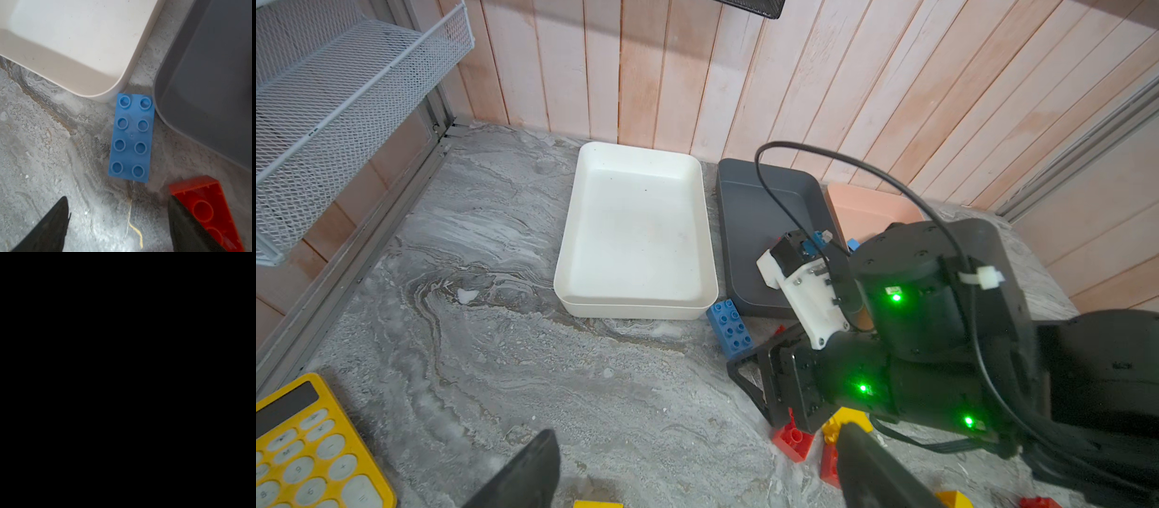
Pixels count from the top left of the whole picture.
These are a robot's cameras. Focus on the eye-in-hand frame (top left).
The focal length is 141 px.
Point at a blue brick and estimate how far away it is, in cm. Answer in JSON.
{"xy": [132, 137], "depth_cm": 11.0}
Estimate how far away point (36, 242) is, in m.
0.060
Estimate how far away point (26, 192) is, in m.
0.144
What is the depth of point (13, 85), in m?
0.162
